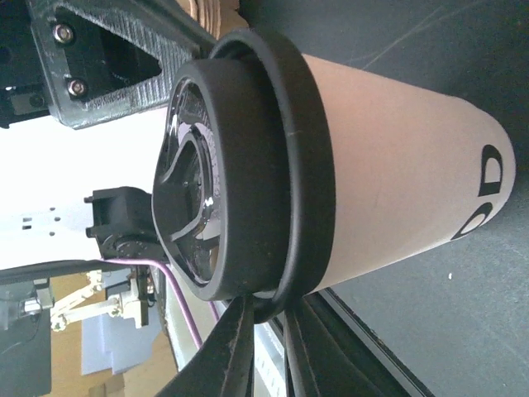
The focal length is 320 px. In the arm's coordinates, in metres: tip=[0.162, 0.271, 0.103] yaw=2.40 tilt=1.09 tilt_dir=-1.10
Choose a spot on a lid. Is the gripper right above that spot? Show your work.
Lid: pixel (240, 165)
Where the gripper would land: (472, 257)
Gap right in the image ~ 0.017 m (measured parallel to the ground, though from here the point appears left of the landing spot)
Gap up in the image ~ 0.044 m
Image right, in the arm's axes = (cos(yaw), sin(yaw)) = (cos(2.40), sin(2.40)) = (-0.737, 0.675)
Image up, in the arm's axes = (-sin(yaw), cos(yaw)) = (-0.675, -0.737)
Move = gap right * image right + gap up * image up = 0.017 * (-0.737, 0.675) + 0.044 * (-0.675, -0.737) = (-0.042, -0.021) m
Target = tip + move = (0.162, 0.271) + (-0.042, -0.021) = (0.120, 0.250) m
Distance to move = sqrt((-0.042)**2 + (-0.021)**2) = 0.047 m
Lined up (within 0.02 m)? 0.047 >= 0.02, so no
